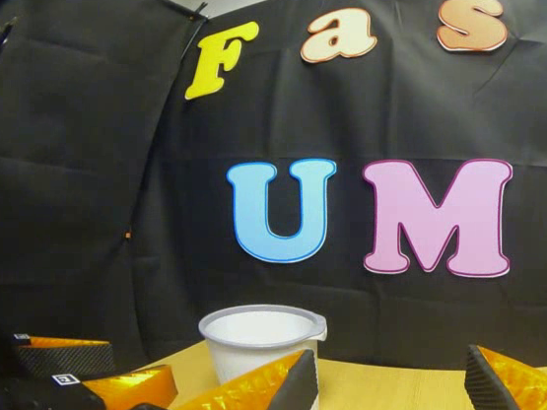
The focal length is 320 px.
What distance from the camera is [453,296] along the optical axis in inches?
20.89

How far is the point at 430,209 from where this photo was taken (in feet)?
1.835

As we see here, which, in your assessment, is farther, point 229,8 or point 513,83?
point 229,8

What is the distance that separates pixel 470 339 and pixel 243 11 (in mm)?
1232

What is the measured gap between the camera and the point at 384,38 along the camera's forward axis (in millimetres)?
618

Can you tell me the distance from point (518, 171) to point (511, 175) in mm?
23

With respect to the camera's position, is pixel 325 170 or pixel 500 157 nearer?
pixel 500 157

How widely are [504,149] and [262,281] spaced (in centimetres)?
65.5

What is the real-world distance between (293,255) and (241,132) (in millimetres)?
380

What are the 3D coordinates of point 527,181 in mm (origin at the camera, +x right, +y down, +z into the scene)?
(479, -60, 460)

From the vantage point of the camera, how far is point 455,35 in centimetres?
53.5

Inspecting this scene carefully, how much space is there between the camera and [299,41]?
2.419ft

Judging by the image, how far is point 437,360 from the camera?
1.774 ft

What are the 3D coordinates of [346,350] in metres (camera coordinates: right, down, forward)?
(0.149, 0.388, 0.657)

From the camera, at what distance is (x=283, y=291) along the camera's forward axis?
74.4 centimetres

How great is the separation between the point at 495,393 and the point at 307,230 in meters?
0.628

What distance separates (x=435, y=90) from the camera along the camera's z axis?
0.563 m

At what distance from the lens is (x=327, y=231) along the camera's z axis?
68.1 cm

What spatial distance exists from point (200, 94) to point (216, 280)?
23.93 inches

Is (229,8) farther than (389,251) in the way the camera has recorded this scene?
Yes

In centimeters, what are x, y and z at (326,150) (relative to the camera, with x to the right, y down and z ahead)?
(11.5, -13.9, 69.1)
